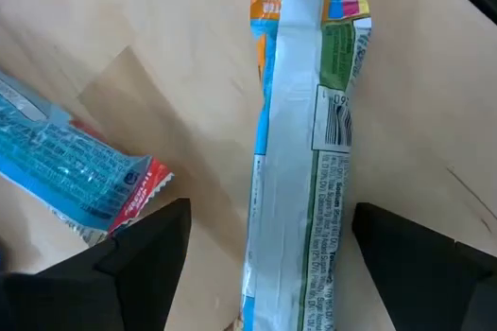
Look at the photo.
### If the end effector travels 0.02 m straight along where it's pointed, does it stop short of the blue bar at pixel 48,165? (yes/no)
No

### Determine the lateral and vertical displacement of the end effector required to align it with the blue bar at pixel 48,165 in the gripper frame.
0.086 m to the left, then 0.016 m up

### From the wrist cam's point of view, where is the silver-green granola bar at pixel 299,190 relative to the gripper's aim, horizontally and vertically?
0.005 m to the right, then 0.013 m up

